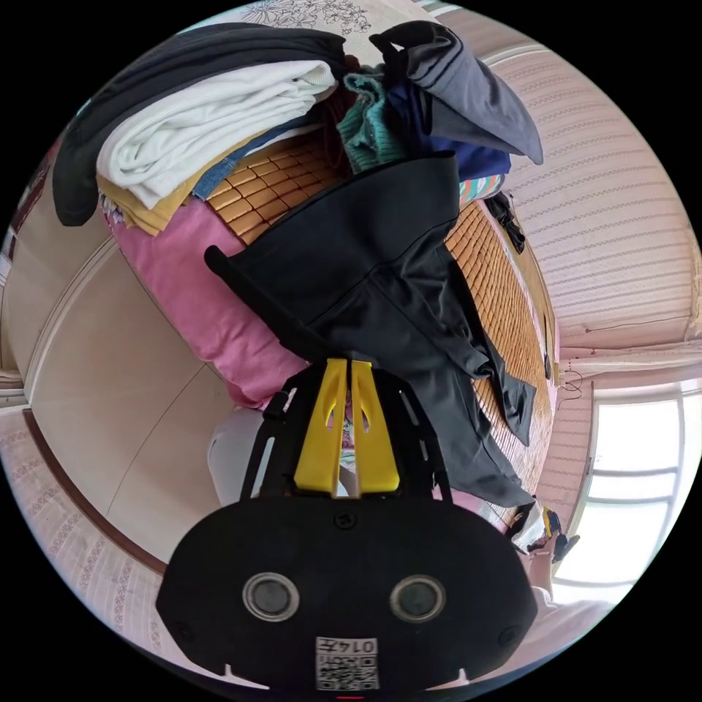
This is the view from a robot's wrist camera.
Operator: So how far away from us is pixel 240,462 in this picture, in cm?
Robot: 21.1
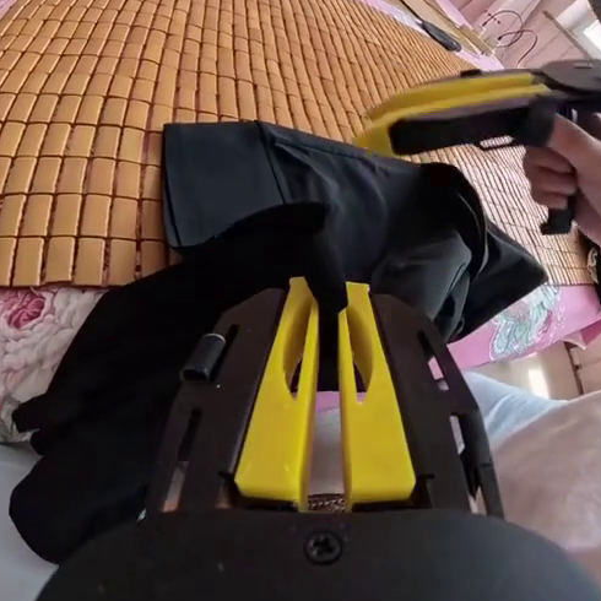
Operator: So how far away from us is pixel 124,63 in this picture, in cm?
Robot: 33.9
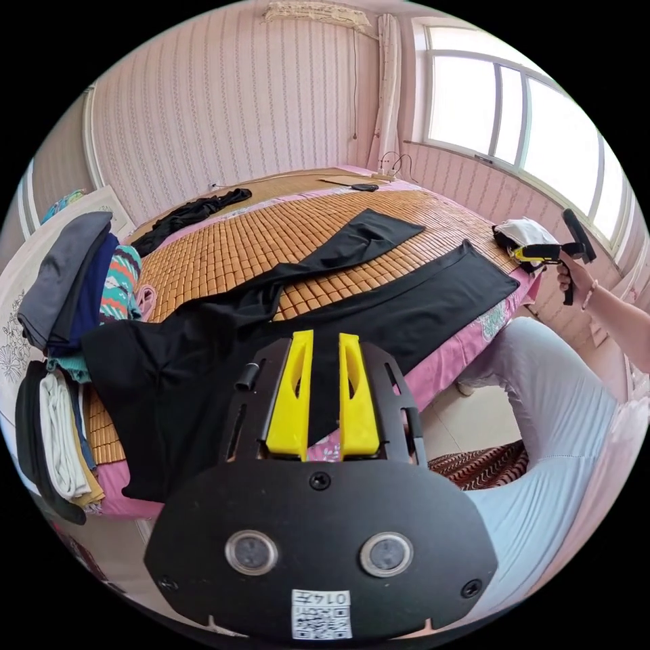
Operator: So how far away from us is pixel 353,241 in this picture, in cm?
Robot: 56.4
